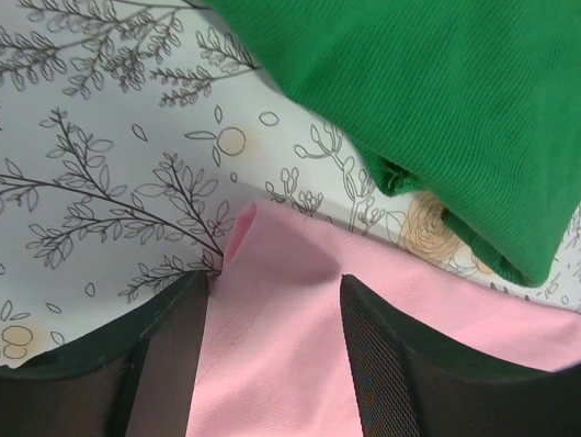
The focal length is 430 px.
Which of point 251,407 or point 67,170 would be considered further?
point 251,407

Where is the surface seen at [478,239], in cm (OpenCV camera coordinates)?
(7.3, 0.8, 16.8)

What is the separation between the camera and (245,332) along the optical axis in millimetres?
161

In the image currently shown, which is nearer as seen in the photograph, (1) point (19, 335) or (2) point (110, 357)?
(2) point (110, 357)

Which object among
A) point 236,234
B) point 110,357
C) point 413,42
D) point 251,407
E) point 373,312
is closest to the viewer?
point 110,357

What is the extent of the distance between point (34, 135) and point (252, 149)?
6.2cm

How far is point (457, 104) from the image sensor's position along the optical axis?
132 mm

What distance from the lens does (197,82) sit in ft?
0.408

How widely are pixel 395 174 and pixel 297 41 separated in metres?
0.058

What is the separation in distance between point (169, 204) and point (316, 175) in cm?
5.1

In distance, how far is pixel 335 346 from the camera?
17.8 cm

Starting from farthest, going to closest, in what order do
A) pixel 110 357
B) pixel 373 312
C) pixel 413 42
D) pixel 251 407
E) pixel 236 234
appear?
pixel 251 407 > pixel 236 234 > pixel 413 42 > pixel 373 312 > pixel 110 357

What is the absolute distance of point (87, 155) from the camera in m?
0.121

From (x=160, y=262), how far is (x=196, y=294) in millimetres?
20

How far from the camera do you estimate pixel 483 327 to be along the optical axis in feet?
0.699

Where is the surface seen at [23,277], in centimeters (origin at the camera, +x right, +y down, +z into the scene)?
(-8.2, 1.8, 12.7)

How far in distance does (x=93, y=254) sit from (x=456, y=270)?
15.2 cm

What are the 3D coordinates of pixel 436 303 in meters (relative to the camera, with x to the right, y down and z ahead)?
(0.065, 0.038, 0.193)

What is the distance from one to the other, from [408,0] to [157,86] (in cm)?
7.3

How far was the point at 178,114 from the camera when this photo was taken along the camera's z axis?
0.126 m

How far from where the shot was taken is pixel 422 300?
188mm

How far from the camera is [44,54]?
108 millimetres

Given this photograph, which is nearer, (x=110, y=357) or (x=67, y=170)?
(x=110, y=357)
